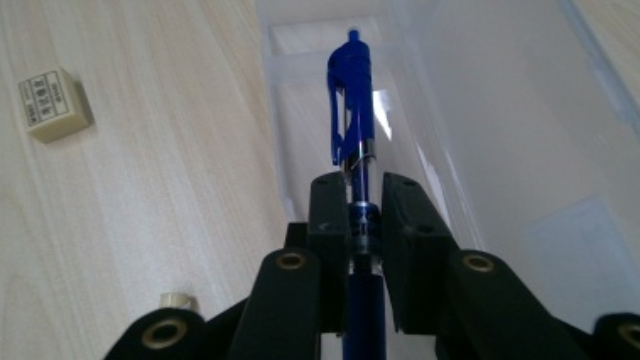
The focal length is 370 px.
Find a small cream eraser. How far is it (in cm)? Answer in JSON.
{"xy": [53, 110], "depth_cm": 17.0}
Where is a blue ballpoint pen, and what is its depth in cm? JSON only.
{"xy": [348, 61], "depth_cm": 12.0}
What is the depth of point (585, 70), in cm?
10.2
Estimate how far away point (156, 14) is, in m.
0.213
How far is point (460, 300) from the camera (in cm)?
6.2
